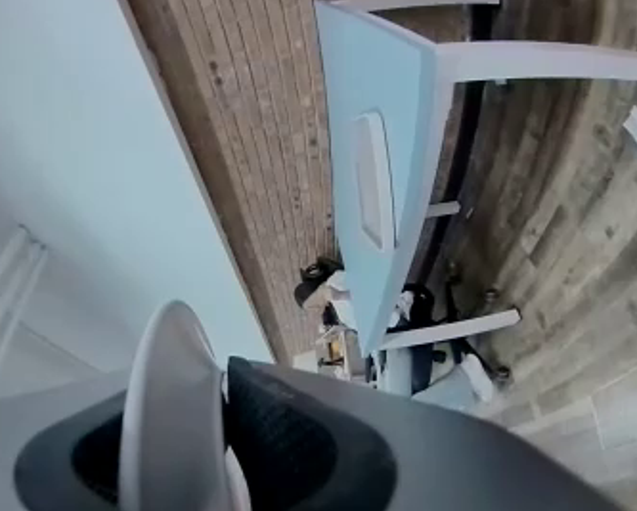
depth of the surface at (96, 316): 221 cm
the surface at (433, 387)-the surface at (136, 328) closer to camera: The surface at (433, 387)
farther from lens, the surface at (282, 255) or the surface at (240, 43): The surface at (282, 255)
